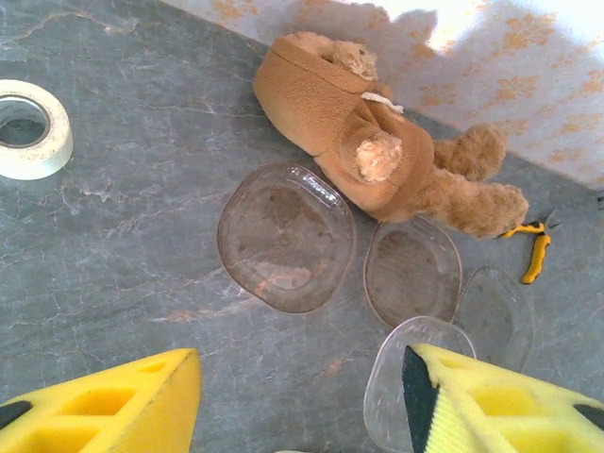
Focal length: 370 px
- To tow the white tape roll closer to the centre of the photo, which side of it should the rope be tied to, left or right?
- Right
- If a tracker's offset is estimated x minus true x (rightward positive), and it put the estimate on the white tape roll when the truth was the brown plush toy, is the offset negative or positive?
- Negative
